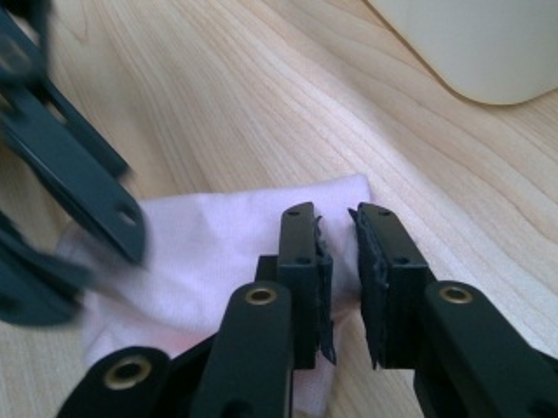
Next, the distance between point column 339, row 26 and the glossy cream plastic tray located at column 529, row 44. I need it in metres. Best guess: 0.09 m.
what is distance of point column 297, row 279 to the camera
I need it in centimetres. 7 cm.
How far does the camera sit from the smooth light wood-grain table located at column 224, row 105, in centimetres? That's 17 cm.
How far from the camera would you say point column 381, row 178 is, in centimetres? Estimated at 14 cm.
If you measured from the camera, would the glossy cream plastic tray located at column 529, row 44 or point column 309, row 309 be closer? Should be point column 309, row 309.
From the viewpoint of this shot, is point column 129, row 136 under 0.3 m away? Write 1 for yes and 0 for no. 1
